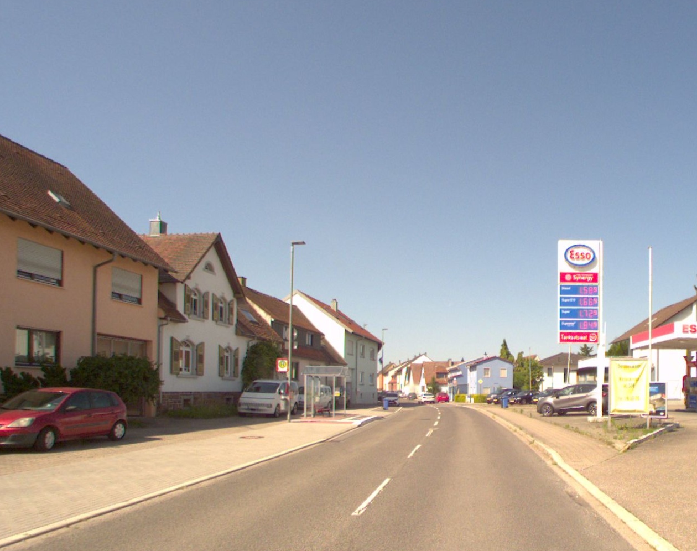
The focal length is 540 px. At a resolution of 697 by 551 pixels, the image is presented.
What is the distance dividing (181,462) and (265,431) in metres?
8.22

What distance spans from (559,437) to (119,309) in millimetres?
18618

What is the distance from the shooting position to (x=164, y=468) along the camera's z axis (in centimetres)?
1105

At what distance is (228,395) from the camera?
31.9 metres

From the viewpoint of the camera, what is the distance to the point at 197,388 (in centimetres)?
2926

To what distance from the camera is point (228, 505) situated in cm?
742

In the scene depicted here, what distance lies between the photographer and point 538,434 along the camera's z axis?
598 inches

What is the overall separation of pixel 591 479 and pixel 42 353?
2009cm

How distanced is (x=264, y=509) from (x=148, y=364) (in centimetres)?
1579

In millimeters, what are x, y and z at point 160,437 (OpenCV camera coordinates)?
(-5478, 4882, 17216)

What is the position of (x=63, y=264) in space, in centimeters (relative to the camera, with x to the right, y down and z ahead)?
(-975, -10, 2253)

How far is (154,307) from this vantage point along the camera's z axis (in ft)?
87.9

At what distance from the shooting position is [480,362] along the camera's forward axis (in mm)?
75212

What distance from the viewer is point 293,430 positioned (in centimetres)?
2065

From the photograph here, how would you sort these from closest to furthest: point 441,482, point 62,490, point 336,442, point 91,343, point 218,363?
point 441,482, point 62,490, point 336,442, point 91,343, point 218,363

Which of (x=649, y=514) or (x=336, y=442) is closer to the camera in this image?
(x=649, y=514)

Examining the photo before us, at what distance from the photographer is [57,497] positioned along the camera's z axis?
8.46 metres

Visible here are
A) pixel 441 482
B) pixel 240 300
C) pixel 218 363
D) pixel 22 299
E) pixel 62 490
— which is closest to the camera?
pixel 441 482

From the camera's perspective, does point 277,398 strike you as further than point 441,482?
Yes

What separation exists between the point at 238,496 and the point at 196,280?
2302 centimetres

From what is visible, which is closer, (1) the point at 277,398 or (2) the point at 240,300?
(1) the point at 277,398

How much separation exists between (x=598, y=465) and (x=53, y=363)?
63.9 feet

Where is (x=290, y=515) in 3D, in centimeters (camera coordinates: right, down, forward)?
(-72, 290, 653)
